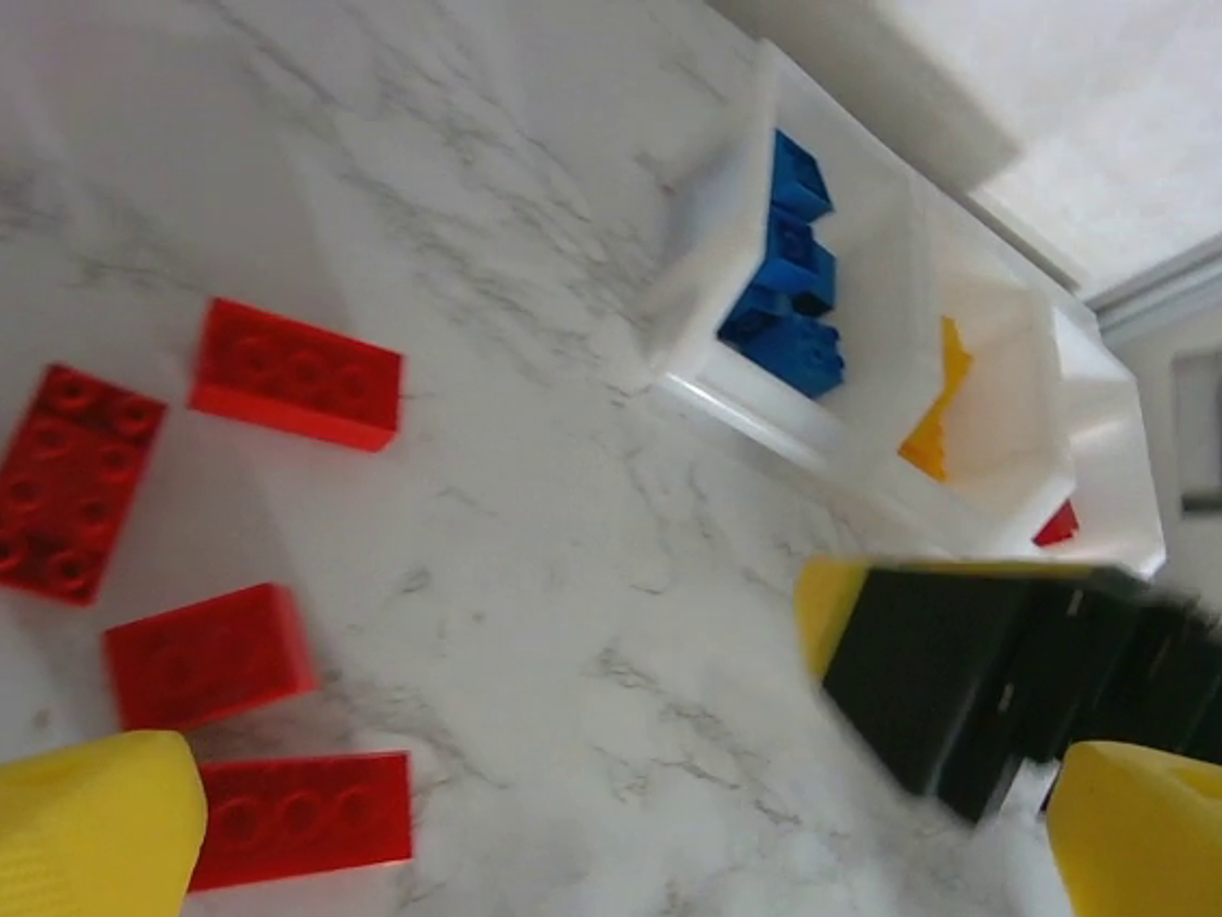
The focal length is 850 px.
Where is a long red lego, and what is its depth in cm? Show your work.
Position in the image: (53, 510)
Edge pixels: (21, 588), (101, 382)
Size in pixels = sqrt((101 - 21)^2 + (588 - 382)^2) = 221 px
Actual size ≈ 6.0 cm
Distance = focal length * actual size / size in pixels = 850 * 6.0 / 221 = 23.1 cm
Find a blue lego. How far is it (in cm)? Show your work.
Position in the image: (800, 194)
Edge pixels: (778, 130), (809, 223)
Size in pixels = sqrt((809 - 778)^2 + (223 - 130)^2) = 98 px
Actual size ≈ 4.7 cm
Distance = focal length * actual size / size in pixels = 850 * 4.7 / 98 = 40.8 cm
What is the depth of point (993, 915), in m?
0.437
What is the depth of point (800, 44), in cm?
59.4
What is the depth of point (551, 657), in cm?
32.3
